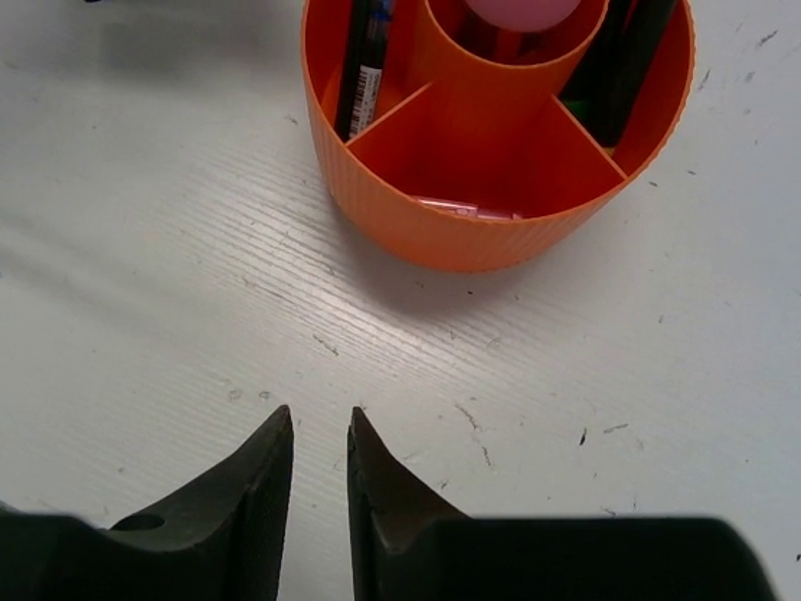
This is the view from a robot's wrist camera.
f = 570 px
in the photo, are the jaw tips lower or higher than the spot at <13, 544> higher
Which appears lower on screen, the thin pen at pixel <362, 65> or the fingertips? the fingertips
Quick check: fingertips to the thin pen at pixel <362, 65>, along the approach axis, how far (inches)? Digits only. 6.4
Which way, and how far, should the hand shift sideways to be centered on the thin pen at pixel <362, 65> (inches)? right by 0.5
